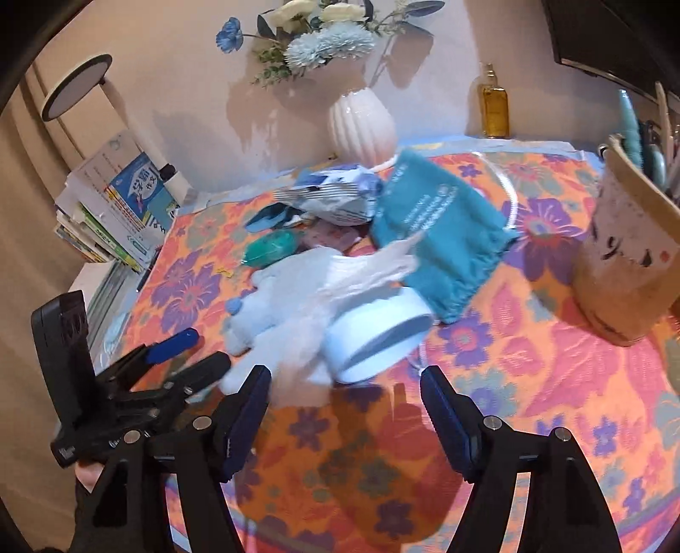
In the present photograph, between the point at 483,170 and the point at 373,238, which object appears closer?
the point at 373,238

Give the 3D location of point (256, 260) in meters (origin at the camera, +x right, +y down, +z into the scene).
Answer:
(-0.084, -0.040, 0.245)

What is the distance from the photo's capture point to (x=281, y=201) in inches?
8.55

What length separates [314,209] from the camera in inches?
7.78

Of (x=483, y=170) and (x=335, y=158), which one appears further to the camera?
(x=335, y=158)

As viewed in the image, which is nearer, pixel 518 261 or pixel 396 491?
pixel 396 491

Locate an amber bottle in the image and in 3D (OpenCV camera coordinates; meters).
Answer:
(493, 106), at (0.235, -0.303, 0.272)

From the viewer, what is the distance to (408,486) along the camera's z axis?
124 mm

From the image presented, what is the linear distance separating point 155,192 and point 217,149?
0.603 ft

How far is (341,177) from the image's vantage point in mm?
189

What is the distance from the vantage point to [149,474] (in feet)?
0.169

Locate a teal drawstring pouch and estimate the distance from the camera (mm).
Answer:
(442, 238), 180 mm

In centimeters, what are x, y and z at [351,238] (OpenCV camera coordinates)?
(0.8, -6.1, 24.6)

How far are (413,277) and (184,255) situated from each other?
38.4 centimetres

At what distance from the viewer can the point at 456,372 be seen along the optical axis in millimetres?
156

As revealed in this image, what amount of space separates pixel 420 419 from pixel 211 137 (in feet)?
1.886

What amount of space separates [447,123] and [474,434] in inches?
17.99

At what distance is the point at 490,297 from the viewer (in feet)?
0.573

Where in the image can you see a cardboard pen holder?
(621, 264)

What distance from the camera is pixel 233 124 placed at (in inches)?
15.18
